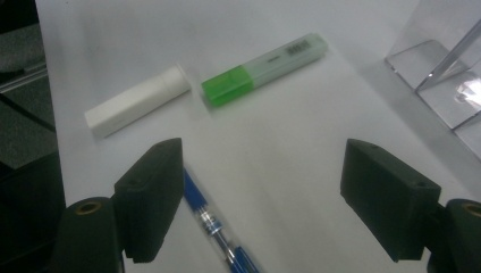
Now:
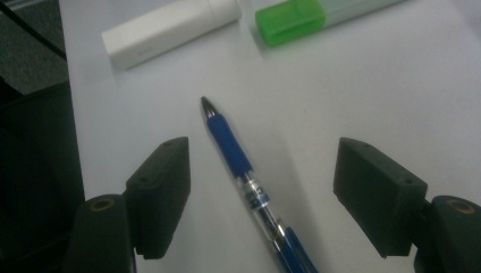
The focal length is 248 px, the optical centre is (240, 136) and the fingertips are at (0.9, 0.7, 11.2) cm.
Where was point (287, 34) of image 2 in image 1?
[226, 97]
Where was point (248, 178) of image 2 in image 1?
[203, 210]
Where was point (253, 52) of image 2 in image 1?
[203, 113]
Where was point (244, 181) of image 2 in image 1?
[200, 213]
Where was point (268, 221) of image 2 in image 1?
[221, 243]
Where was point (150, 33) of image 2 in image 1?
[121, 109]
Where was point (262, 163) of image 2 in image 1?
[216, 197]
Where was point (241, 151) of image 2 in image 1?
[197, 190]
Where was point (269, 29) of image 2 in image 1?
[211, 95]
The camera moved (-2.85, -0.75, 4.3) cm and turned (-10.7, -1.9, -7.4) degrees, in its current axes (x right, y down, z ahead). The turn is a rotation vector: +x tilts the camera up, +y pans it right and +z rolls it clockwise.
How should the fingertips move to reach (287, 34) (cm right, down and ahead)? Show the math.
Match in image 1: (226, 97)
Lens distortion: small
With the camera's turn undone = (226, 97) rotated by (10.7, 1.9, 7.4) degrees = (242, 47)
Parallax in x = 242 - 287 = -45 px
Pixels from centre = 242 - 240 = 2 px
Depth = (focal length · move right - pixels from centre · move ahead) / parallax = (248 · (-2.85) - 2 · 4.3) / (-45) = (-706.8 - 8.6) / (-45) = -715.4 / (-45) = 15.9 cm
Right of the camera = (x - centre x) · depth / focal length = (287 - 240) · 15.9 / 248 = 3.0 cm
Down from the camera = (y - centre y) · depth / focal length = (34 - 136) · 15.9 / 248 = -6.5 cm
From the fingertips = (right, down, depth) - fingertips = (3.0, -6.5, 15.9) - (0.9, 0.7, 11.2) = (2.1, -7.2, 4.7) cm
Between the fingers? no
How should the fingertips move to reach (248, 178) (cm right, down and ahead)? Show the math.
Match in image 1: (203, 210)
Lens distortion: small
With the camera's turn undone = (203, 210) rotated by (10.7, 1.9, 7.4) degrees = (207, 157)
Parallax in x = 207 - 248 = -41 px
Pixels from centre = 207 - 240 = -33 px
Depth = (focal length · move right - pixels from centre · move ahead) / parallax = (248 · (-2.85) - (-33) · 4.3) / (-41) = (-706.8 - (-141.9)) / (-41) = -564.9 / (-41) = 13.8 cm
Right of the camera = (x - centre x) · depth / focal length = (248 - 240) · 13.8 / 248 = 0.4 cm
Down from the camera = (y - centre y) · depth / focal length = (178 - 136) · 13.8 / 248 = 2.3 cm
From the fingertips = (right, down, depth) - fingertips = (0.4, 2.3, 13.8) - (0.9, 0.7, 11.2) = (-0.5, 1.6, 2.6) cm
Between the fingers? no
